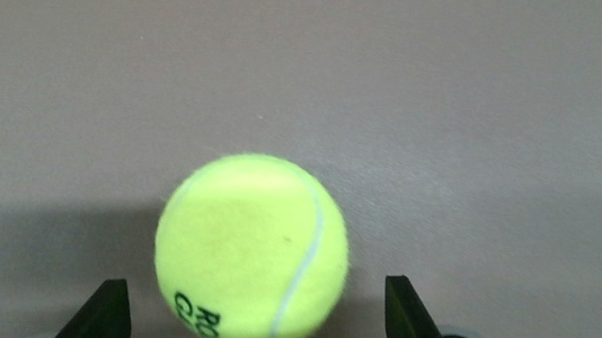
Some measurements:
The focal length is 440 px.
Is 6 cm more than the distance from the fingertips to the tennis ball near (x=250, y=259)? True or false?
true
